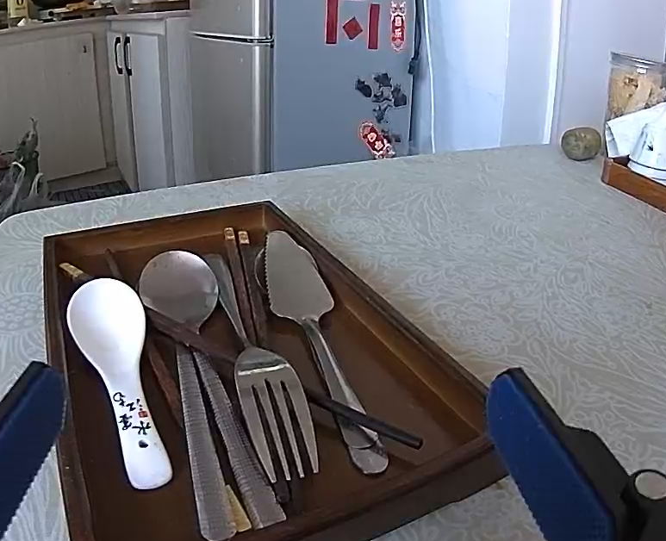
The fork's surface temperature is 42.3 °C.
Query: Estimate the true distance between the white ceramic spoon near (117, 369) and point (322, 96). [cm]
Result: 90.1 centimetres.
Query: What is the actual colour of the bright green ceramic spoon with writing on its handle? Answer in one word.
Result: White
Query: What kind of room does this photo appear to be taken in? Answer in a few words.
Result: A home kitchen
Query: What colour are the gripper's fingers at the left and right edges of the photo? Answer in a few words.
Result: Blue and black
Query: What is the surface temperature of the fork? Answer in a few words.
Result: 42.3 °C
